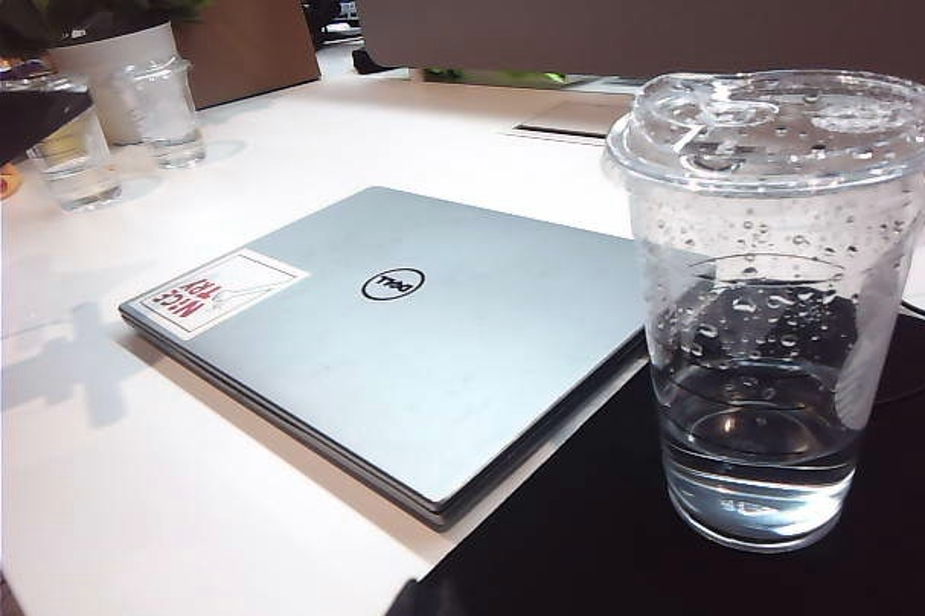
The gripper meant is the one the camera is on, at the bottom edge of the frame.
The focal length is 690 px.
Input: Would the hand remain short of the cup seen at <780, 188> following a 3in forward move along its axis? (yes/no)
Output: yes
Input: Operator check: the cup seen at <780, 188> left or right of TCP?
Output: right
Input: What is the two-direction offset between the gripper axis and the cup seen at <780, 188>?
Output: 2.9in to the right and 1.1in up
